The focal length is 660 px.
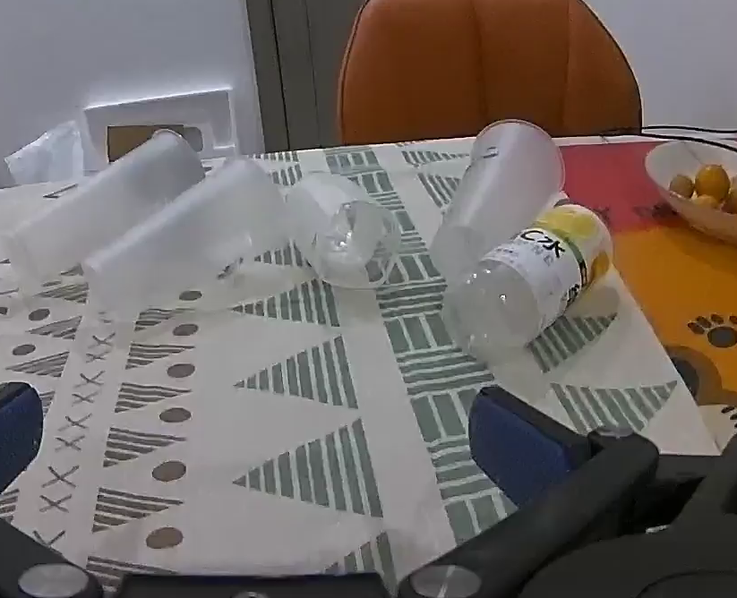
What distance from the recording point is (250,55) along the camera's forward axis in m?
1.812

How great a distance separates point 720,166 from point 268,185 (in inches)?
16.68

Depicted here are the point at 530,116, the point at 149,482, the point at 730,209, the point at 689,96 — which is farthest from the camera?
the point at 689,96

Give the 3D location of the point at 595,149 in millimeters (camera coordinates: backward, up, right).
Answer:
(-732, 164, 269)

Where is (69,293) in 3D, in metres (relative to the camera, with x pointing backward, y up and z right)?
(-0.501, 0.002, -0.239)

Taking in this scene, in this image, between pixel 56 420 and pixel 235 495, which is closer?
pixel 235 495

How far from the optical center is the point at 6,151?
6.061 feet

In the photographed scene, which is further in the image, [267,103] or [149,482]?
[267,103]

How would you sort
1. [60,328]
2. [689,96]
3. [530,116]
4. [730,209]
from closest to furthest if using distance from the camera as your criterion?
[60,328]
[730,209]
[530,116]
[689,96]

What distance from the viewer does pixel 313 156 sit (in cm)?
74.9

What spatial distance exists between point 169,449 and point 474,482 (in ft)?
0.545

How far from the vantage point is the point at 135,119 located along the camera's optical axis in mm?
1828

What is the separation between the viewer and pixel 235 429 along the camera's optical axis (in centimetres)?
37.0

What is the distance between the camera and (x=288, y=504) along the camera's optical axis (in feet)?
1.058

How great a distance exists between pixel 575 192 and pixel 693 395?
0.306 metres

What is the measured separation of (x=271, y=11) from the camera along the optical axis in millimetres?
1756

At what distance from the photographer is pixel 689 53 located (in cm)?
114.2

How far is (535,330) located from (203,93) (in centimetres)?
165.6

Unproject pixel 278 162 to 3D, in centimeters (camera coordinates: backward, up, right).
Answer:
(-73.2, 15.2, -9.9)

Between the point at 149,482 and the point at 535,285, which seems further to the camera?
the point at 535,285

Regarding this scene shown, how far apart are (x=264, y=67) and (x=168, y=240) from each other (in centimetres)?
150.4

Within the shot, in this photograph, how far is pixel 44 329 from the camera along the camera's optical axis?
463mm

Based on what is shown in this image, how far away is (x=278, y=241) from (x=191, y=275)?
0.075m
